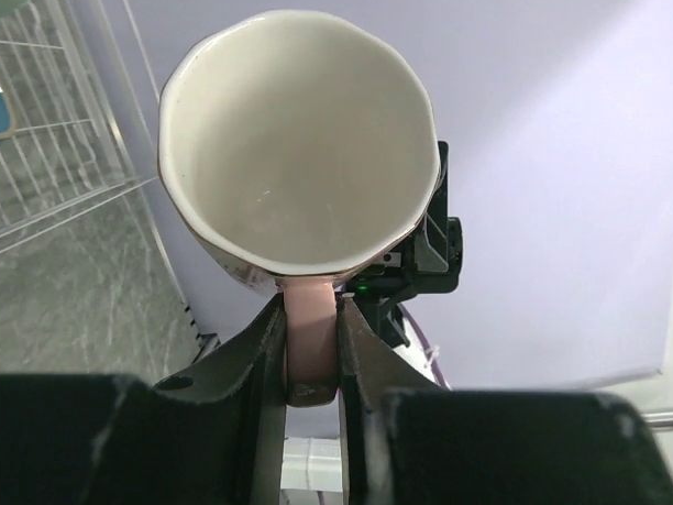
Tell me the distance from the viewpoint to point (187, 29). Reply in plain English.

I'd estimate 0.634 m.

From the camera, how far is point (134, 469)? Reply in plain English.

The camera is 0.037 m from point (134, 469).

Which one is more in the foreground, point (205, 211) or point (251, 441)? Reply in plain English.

The nearer one is point (251, 441).

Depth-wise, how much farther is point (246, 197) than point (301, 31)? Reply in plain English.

Around 0.023 m, I think.

